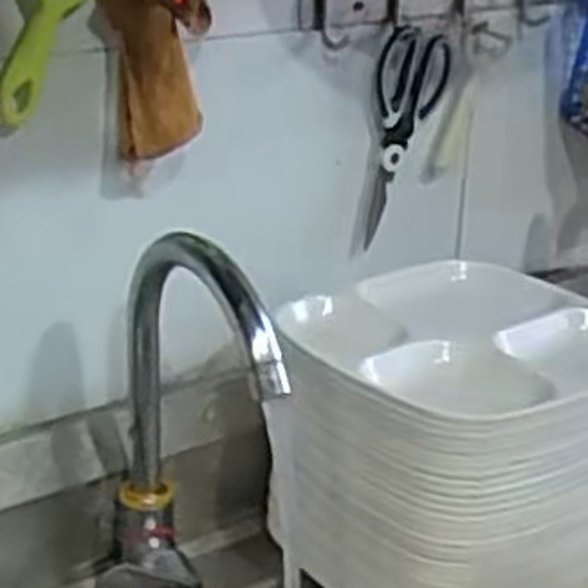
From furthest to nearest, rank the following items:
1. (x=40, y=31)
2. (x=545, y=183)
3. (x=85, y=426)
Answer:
(x=545, y=183)
(x=85, y=426)
(x=40, y=31)

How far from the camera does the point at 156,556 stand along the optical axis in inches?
31.27

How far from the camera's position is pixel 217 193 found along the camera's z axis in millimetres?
878

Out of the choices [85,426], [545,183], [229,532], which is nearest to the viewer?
[85,426]

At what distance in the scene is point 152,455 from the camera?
0.806 metres

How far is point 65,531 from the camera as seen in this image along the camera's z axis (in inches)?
32.83

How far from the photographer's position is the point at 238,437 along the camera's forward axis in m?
0.917

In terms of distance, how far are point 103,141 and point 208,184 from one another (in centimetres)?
10.4

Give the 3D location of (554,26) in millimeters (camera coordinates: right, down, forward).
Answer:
(245, -254, 1051)

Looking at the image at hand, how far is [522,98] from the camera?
1.092m

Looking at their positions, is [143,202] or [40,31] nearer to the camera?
[40,31]

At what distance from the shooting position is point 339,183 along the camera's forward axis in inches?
38.50

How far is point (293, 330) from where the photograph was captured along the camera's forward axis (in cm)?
81.6

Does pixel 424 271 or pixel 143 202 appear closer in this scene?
pixel 143 202

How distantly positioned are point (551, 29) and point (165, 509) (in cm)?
58.2

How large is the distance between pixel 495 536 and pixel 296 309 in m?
0.221

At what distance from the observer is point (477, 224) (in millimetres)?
1165

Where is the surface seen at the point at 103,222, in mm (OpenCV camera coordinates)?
(-146, -55, 822)

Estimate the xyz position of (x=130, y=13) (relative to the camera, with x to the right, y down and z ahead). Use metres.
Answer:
(-0.115, -0.199, 0.757)

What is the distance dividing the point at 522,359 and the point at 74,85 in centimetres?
37.9

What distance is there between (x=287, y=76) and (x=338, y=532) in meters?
0.368

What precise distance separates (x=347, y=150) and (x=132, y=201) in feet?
0.746
